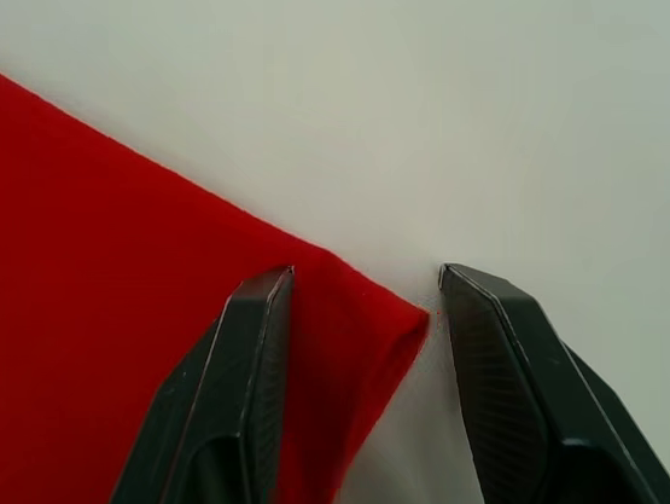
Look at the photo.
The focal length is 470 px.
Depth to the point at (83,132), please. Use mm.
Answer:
107 millimetres.
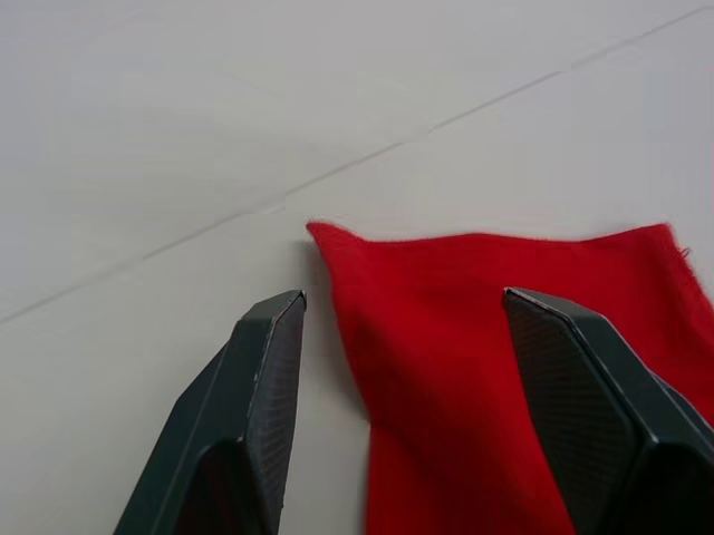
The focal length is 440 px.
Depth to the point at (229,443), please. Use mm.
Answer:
56 millimetres.
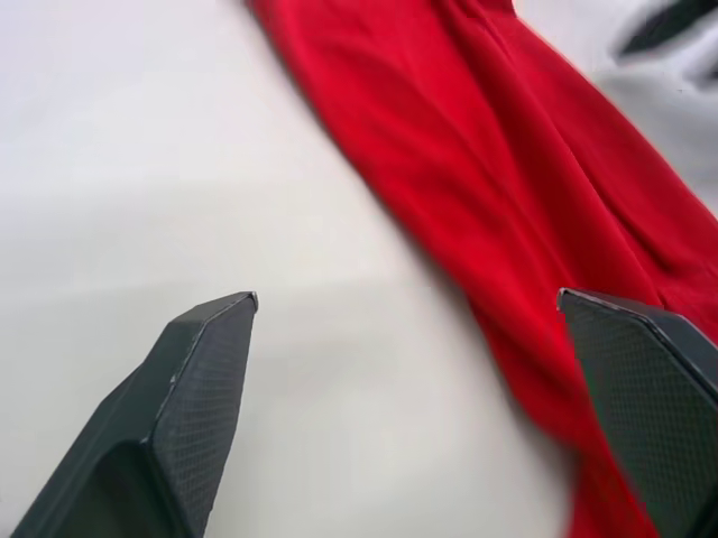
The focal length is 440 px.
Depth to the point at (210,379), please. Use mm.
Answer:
72 millimetres.
